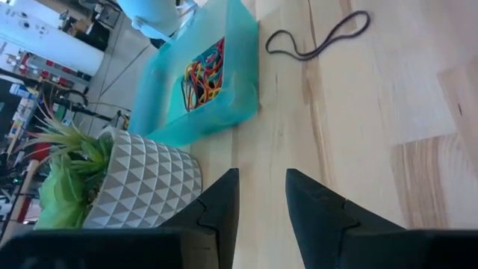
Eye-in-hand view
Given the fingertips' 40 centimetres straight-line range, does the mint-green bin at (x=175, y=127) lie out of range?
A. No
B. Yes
A
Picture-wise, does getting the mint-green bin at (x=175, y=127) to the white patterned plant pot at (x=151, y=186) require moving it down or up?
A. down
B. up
A
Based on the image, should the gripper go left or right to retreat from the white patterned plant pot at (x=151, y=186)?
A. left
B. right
B
